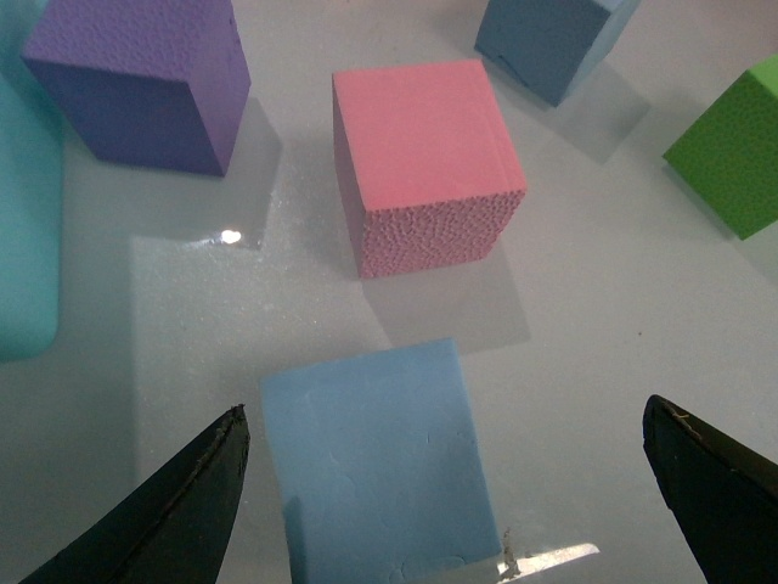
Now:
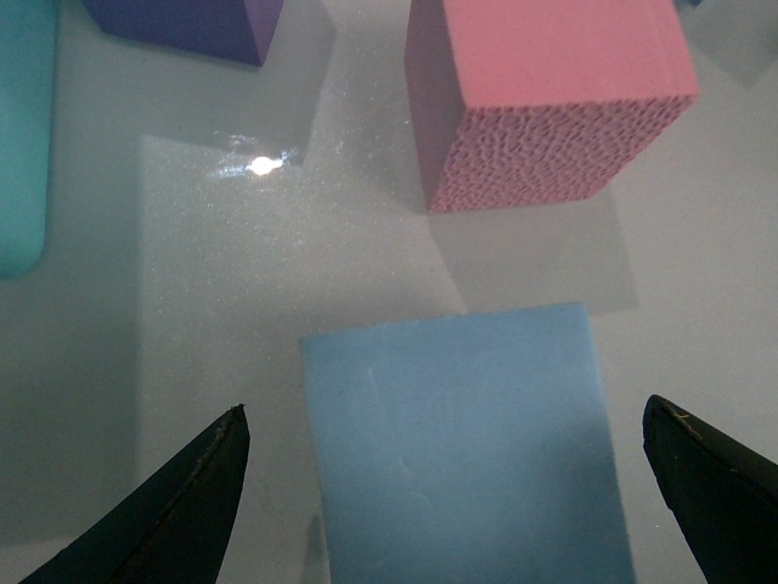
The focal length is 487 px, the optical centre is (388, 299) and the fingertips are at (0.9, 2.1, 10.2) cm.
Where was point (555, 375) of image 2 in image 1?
[435, 389]
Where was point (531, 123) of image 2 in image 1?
[415, 216]
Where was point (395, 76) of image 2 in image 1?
[329, 175]
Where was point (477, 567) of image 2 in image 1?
[385, 522]
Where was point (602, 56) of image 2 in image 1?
[458, 167]
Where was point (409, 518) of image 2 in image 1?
[337, 493]
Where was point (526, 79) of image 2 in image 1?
[406, 188]
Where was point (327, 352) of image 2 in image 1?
[277, 385]
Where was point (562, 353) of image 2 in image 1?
[439, 374]
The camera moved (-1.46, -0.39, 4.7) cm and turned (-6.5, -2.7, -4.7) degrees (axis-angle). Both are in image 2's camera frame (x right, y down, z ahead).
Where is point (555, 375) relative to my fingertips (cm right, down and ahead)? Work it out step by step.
Match in image 1: (435, 389)
Lens distortion: small
Without the rotation = (435, 389) rotated by (6.5, 2.7, 4.7) degrees = (452, 338)
Shift in x = 452 - 555 = -103 px
Pixels from centre = 452 - 388 = 64 px
Depth = (focal length * move right - pixels from centre * move ahead) / shift = (487 * (-1.46) - 64 * 4.7) / (-103) = (-711.02 - 300.8) / (-103) = -1011.82 / (-103) = 9.8 cm
Right of the camera = (x - centre x) * depth / focal length = (555 - 388) * 9.8 / 487 = 3.4 cm
Down from the camera = (y - centre y) * depth / focal length = (375 - 299) * 9.8 / 487 = 1.5 cm
From the fingertips = (right, down, depth) - fingertips = (3.4, 1.5, 9.8) - (0.9, 2.1, 10.2) = (2.5, -0.6, -0.4) cm
Between the fingers? maybe
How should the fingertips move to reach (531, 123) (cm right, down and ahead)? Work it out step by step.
Match in image 1: (415, 216)
Lens distortion: small
Without the rotation = (415, 216) rotated by (6.5, 2.7, 4.7) degrees = (448, 161)
Shift in x = 448 - 531 = -83 px
Pixels from centre = 448 - 388 = 60 px
Depth = (focal length * move right - pixels from centre * move ahead) / shift = (487 * (-1.46) - 60 * 4.7) / (-83) = (-711.02 - 282) / (-83) = -993.02 / (-83) = 12.0 cm
Right of the camera = (x - centre x) * depth / focal length = (531 - 388) * 12.0 / 487 = 3.5 cm
Down from the camera = (y - centre y) * depth / focal length = (123 - 299) * 12.0 / 487 = -4.3 cm
From the fingertips = (right, down, depth) - fingertips = (3.5, -4.3, 12.0) - (0.9, 2.1, 10.2) = (2.6, -6.4, 1.8) cm
Between the fingers? no
